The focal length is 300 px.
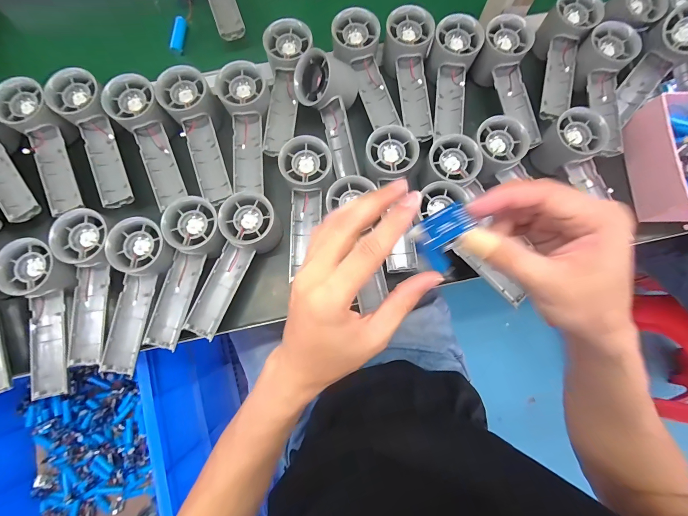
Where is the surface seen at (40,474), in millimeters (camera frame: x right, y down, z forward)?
(-646, 461, 641)

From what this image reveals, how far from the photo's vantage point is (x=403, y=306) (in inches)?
7.87

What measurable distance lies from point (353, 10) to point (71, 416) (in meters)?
0.937

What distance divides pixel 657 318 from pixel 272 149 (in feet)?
3.137

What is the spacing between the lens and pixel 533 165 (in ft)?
1.259

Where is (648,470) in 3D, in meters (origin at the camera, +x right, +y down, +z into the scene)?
(0.264, 0.184, 0.261)

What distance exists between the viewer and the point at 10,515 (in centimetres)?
57.6

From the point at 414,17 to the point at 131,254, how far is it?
42.2 centimetres

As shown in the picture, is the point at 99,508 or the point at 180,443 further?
the point at 99,508

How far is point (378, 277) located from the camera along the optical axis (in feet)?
1.081

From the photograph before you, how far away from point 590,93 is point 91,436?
42.58 inches

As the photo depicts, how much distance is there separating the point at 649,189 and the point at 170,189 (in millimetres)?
561

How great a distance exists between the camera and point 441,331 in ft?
1.672

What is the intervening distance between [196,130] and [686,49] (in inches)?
22.41

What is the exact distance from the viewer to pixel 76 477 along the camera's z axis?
64.6 centimetres

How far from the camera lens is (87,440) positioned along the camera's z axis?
0.656 metres

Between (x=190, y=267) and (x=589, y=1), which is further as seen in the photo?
(x=589, y=1)

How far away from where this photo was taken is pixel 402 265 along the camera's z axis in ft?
1.099

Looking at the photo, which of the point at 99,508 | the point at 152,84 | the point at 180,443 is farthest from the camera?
the point at 99,508

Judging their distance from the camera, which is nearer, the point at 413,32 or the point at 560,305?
the point at 560,305

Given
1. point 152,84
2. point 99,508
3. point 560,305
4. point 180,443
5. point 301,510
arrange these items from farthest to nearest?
point 99,508, point 180,443, point 152,84, point 301,510, point 560,305

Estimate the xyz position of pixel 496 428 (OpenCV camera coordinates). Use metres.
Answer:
(0.326, 0.364, 0.643)

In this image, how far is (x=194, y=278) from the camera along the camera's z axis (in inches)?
13.11
